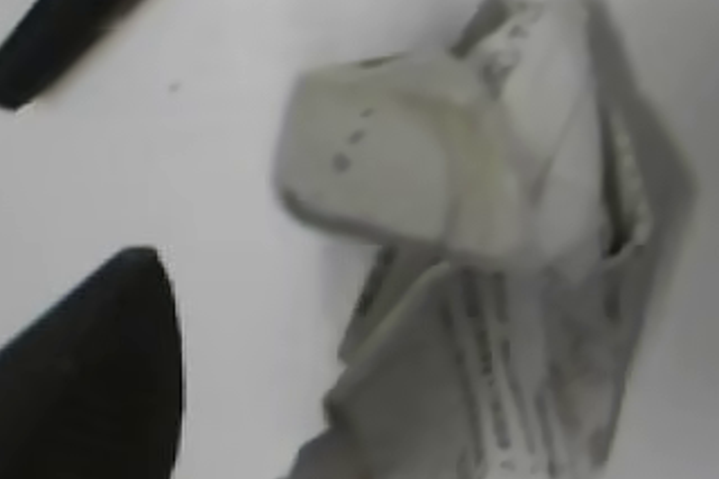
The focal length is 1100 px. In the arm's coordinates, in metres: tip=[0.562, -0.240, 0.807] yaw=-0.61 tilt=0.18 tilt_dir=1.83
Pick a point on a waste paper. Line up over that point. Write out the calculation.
Waste paper: at (481, 275)
Spot straight below the gripper: (481, 301)
Gap right in the image ≈ 0.000 m
Gap up in the image ≈ 0.004 m
Image right, in the arm's axes = (cos(yaw), sin(yaw)) = (cos(-0.61), sin(-0.61)) = (0.820, -0.573)
Image up, in the arm's axes = (-sin(yaw), cos(yaw)) = (0.573, 0.820)
Move = gap right · image right + gap up · image up = 0.000 · (0.820, -0.573) + 0.004 · (0.573, 0.820) = (0.002, 0.003) m
New position = tip + move = (0.562, -0.240) + (0.002, 0.003) = (0.564, -0.237) m
Distance to move = √(0.002² + 0.003²) = 0.004 m
Lined up before the move (within 0.02 m)? 0.004 < 0.02, so yes
